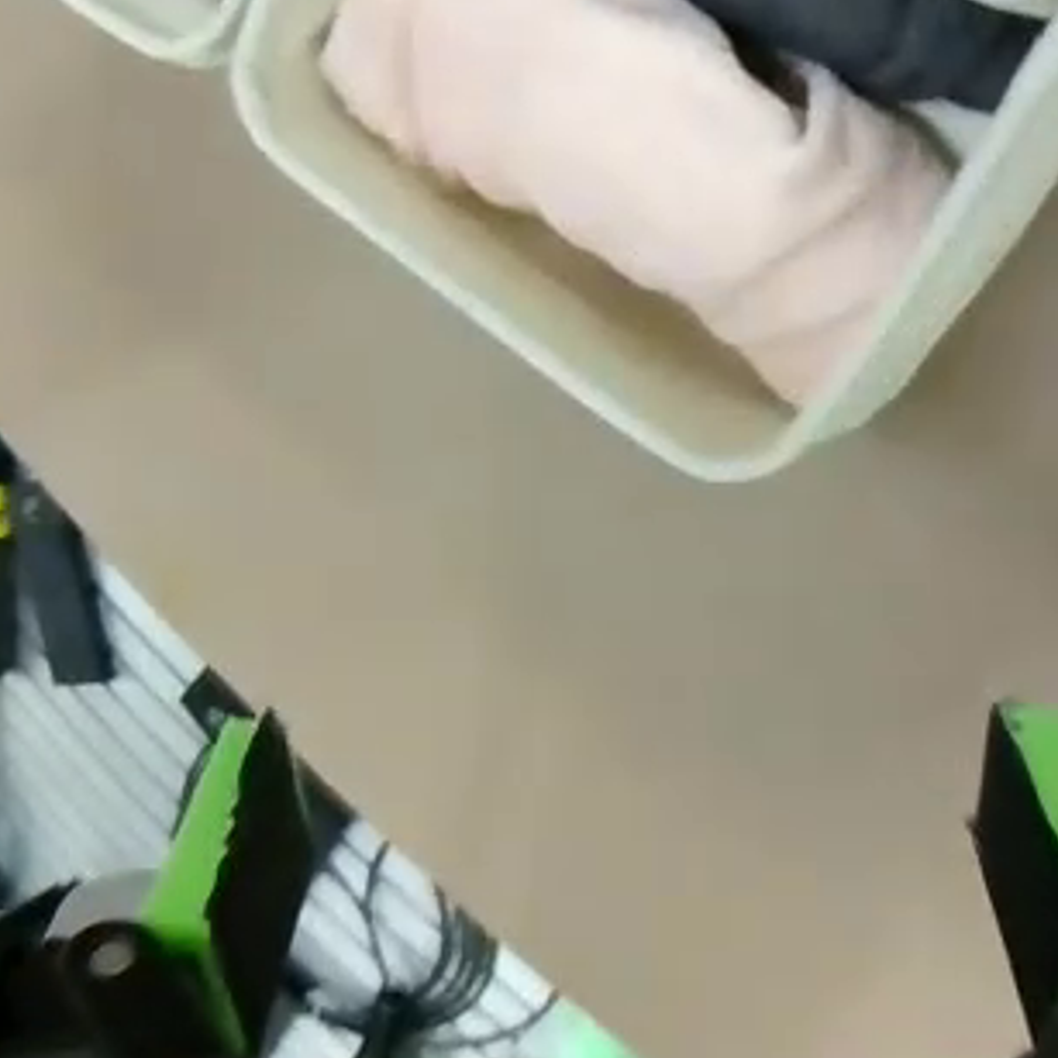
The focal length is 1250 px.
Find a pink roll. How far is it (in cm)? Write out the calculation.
Position in the image: (501, 53)
Edge pixels: (558, 228), (697, 11)
Size in pixels = sqrt((697 - 558)^2 + (228 - 11)^2) = 258 px
Actual size: about 8.3 cm
Depth = focal length * actual size / size in pixels = 1250 * 8.3 / 258 = 40.2 cm
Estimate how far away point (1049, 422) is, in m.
0.425
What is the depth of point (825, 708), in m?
0.466
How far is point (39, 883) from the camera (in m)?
0.876
